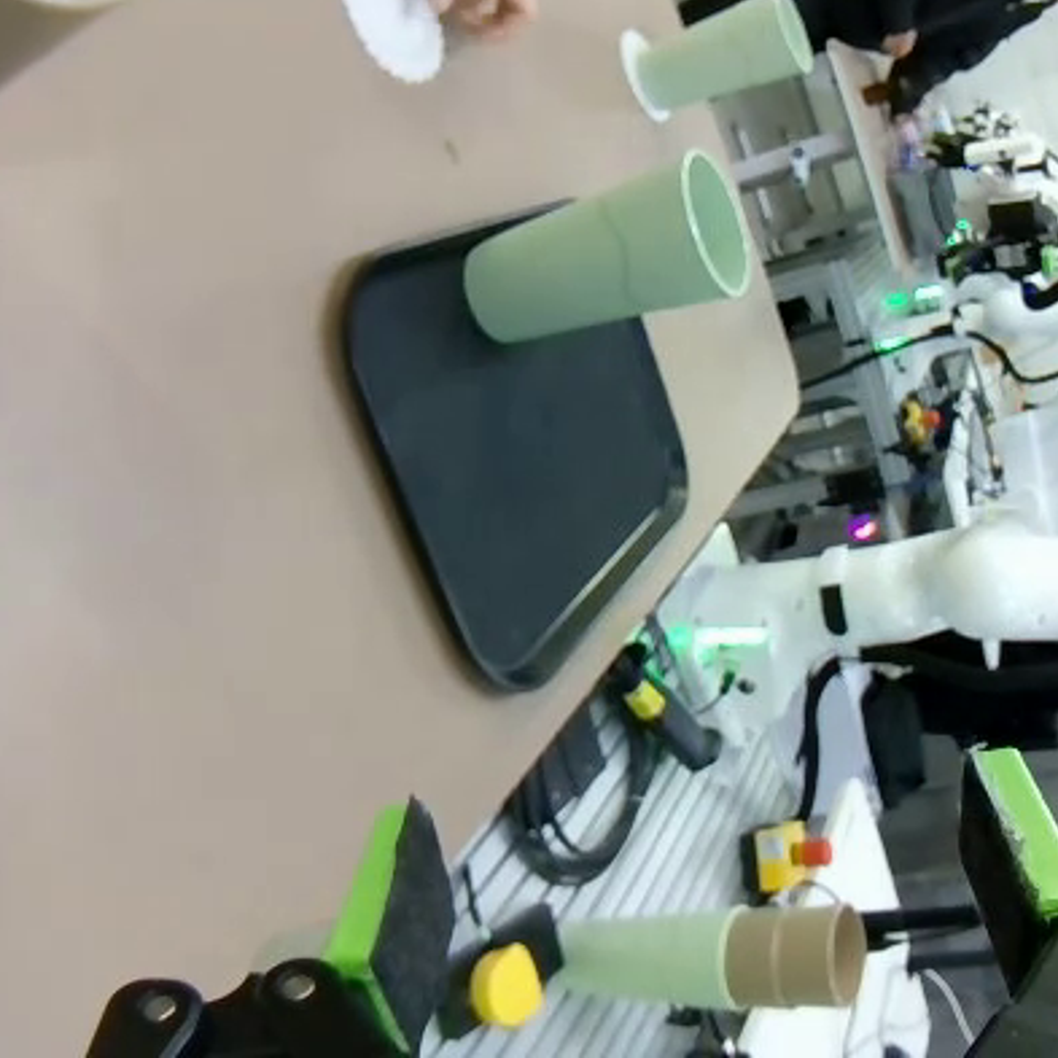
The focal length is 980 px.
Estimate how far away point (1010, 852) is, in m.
0.10
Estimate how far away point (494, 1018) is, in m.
0.61
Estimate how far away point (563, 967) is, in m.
0.74
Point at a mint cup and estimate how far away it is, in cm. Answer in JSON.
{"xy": [658, 243], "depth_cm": 52.5}
